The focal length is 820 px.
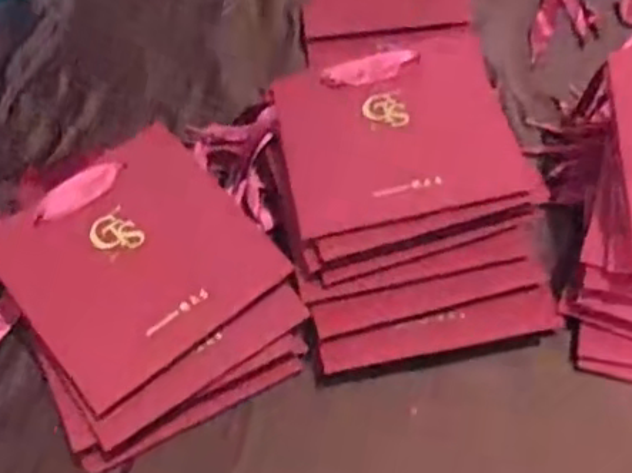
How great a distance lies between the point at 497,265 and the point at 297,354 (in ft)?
0.44

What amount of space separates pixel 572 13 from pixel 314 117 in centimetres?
29.5

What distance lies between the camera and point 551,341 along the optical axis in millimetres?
510

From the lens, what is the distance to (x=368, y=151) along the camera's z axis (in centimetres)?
52.5

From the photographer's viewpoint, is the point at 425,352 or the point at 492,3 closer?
the point at 425,352

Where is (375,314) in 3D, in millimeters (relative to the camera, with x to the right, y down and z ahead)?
(36, 47, 497)

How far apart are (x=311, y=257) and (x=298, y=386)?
8.0 centimetres

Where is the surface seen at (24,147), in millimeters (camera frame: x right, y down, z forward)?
(-228, -70, 635)

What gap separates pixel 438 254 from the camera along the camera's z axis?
0.50 m

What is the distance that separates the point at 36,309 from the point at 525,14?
482 millimetres

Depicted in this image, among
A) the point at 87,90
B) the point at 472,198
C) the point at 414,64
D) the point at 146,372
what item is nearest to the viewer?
the point at 146,372

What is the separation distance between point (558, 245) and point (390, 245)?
14.0 centimetres

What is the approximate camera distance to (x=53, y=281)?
47.7 cm

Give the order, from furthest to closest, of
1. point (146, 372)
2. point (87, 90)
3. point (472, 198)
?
point (87, 90), point (472, 198), point (146, 372)

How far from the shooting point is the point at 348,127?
1.760ft

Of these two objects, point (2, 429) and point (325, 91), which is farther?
point (325, 91)

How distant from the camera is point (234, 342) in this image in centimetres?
48.4

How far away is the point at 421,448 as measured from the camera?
0.48 meters

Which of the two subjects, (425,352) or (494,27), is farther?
(494,27)

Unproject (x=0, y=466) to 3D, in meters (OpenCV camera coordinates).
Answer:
(-0.183, 0.134, 0.470)

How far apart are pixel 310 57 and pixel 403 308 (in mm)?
285

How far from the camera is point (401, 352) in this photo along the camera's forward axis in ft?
1.63

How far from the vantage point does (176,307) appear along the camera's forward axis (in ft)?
1.58
